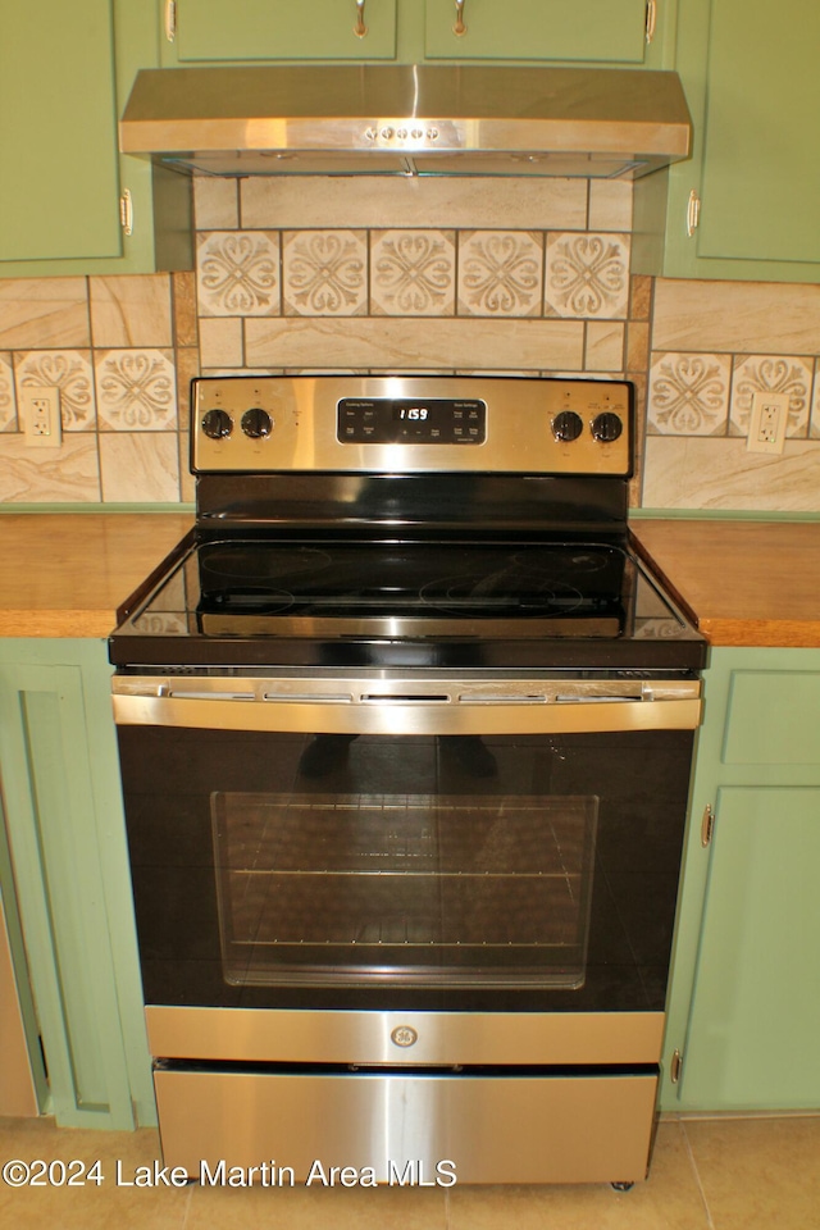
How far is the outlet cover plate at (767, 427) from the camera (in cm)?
180.5
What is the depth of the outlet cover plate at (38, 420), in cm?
182.1
